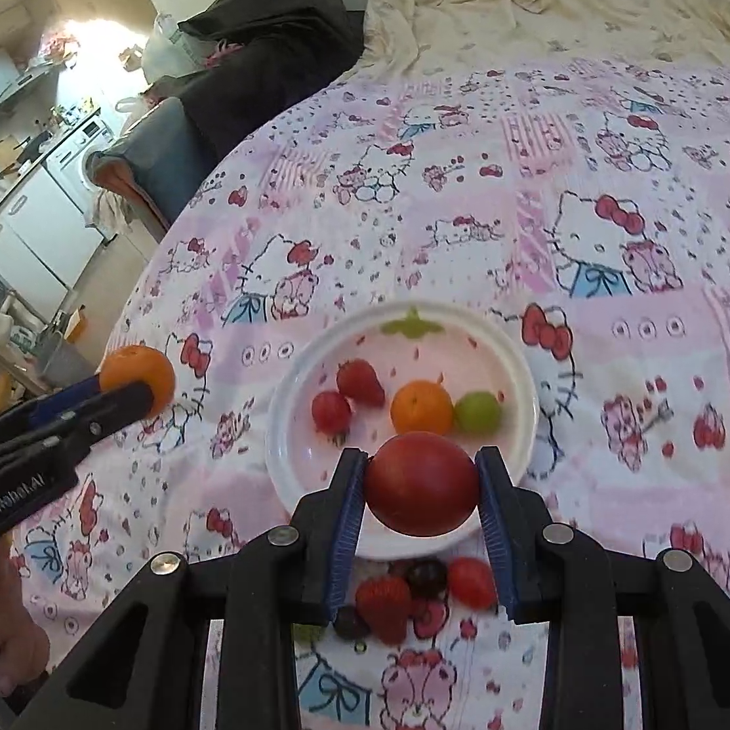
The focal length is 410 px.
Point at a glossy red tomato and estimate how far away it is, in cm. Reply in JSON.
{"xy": [420, 481], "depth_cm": 10.4}
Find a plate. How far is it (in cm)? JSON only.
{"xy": [471, 354], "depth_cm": 30.6}
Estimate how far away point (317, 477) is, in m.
0.28
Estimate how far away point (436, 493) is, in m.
0.10
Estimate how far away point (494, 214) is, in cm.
38.3
